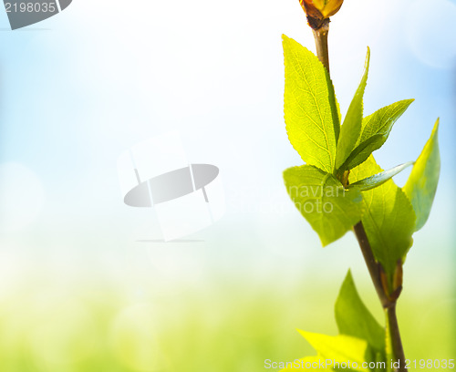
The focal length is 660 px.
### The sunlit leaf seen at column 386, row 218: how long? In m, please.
0.034 meters.

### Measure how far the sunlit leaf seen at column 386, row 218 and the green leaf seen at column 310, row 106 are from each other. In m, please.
0.038 meters.

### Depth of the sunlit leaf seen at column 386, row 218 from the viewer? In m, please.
0.185 meters.

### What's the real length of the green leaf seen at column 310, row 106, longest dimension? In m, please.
0.037 meters.

